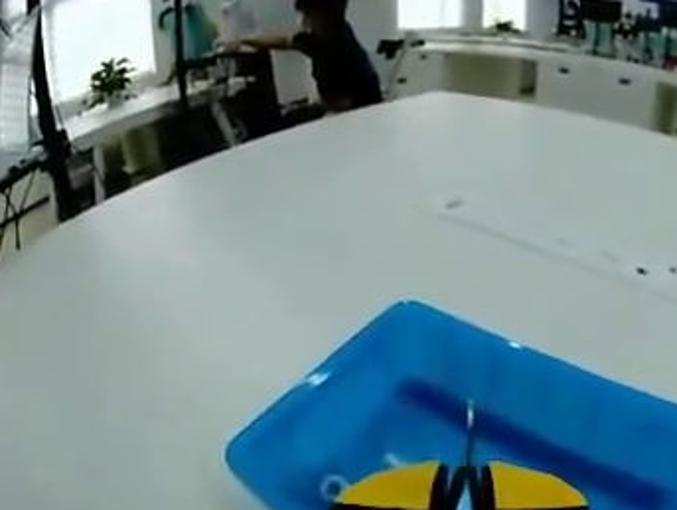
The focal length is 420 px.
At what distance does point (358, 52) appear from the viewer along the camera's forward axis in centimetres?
171.3

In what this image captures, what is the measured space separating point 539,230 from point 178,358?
328 millimetres

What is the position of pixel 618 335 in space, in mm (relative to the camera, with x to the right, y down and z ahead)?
(183, 55, 227)

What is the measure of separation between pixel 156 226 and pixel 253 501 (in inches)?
15.08

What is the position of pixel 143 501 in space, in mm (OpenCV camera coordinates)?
(-118, 128, 183)

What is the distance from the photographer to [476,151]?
0.57m

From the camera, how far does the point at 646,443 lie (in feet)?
0.43

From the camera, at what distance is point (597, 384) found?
145mm

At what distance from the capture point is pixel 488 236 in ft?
1.17

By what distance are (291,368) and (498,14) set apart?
6.13 metres

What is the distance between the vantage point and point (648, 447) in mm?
131

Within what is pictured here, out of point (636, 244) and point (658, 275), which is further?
point (636, 244)

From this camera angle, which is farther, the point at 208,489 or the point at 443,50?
the point at 443,50

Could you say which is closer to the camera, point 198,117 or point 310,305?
point 310,305

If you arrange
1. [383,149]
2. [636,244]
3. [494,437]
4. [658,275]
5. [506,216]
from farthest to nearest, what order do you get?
[383,149] > [506,216] > [636,244] > [658,275] > [494,437]

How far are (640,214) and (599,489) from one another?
334 mm

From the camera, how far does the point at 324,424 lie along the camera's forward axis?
0.18 m

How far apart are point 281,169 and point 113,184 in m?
1.73

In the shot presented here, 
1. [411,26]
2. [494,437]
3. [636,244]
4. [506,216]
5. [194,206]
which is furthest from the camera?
[411,26]

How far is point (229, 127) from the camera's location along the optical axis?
2126 millimetres

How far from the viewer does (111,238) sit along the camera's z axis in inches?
18.85

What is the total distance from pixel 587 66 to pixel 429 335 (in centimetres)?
250.4

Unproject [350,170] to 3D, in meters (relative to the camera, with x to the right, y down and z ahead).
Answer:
(0.013, -0.110, 0.545)
